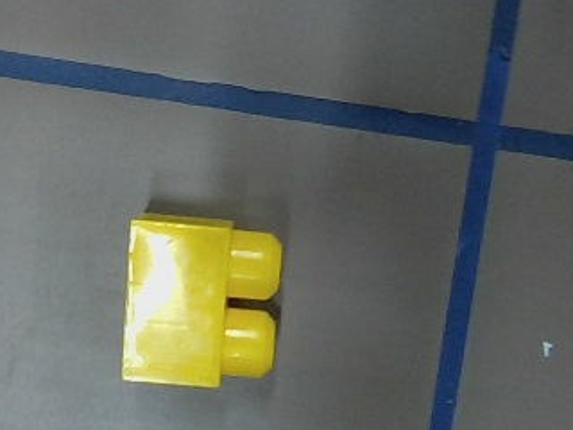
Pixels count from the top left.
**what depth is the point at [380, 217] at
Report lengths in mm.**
337 mm

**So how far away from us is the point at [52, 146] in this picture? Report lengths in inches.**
13.0 in

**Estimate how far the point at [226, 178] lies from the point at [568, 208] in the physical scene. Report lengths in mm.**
139 mm

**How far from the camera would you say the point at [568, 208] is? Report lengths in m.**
0.339 m

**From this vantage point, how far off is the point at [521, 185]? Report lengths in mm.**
338 mm

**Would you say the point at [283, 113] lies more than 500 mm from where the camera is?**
No

